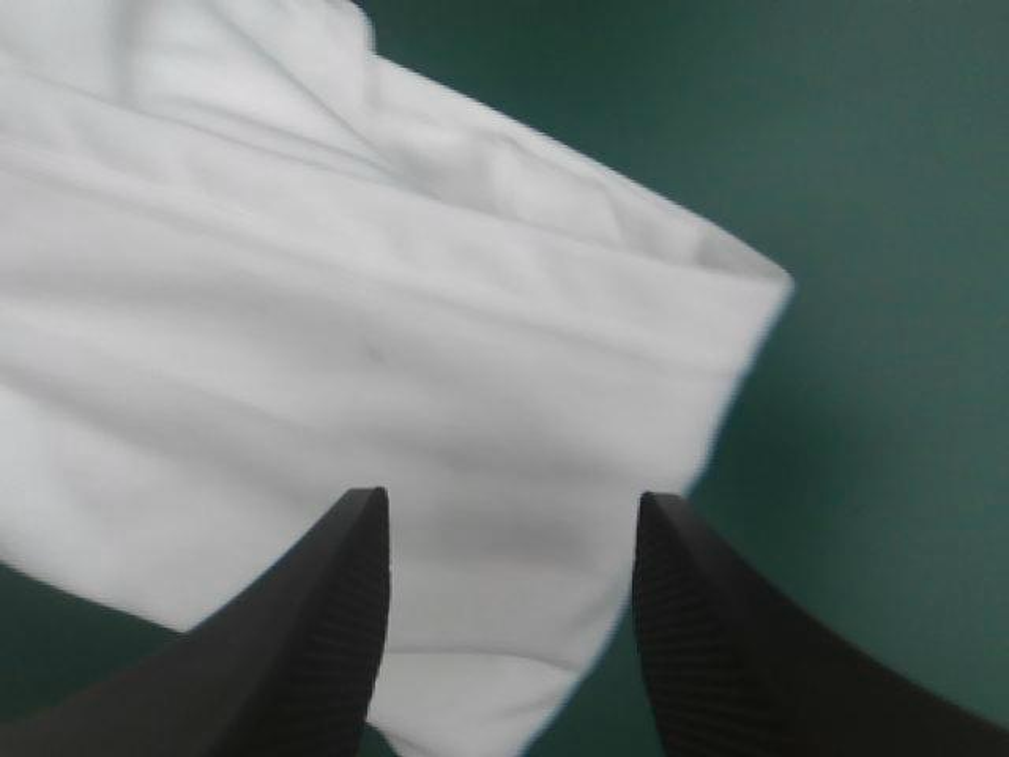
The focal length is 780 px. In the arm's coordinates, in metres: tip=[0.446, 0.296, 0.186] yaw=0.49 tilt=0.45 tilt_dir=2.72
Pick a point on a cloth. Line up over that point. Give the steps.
Cloth: pixel (303, 276)
Spot straight below the gripper: (602, 460)
Gap right in the image ≈ -0.084 m
Gap up in the image ≈ 0.048 m
Image right, in the arm's axes = (cos(yaw), sin(yaw)) = (cos(0.49), sin(0.49)) = (0.882, 0.471)
Image up, in the arm's axes = (-sin(yaw), cos(yaw)) = (-0.471, 0.882)
Move = gap right × image right + gap up × image up = -0.084 × (0.882, 0.471) + 0.048 × (-0.471, 0.882) = (-0.097, 0.003) m
Target = tip + move = (0.446, 0.296) + (-0.097, 0.003) = (0.349, 0.299) m
Distance to move = √((-0.097)² + 0.003²) = 0.097 m
Lined up before the move (within 0.02 m)? 0.097 ≥ 0.02, so no
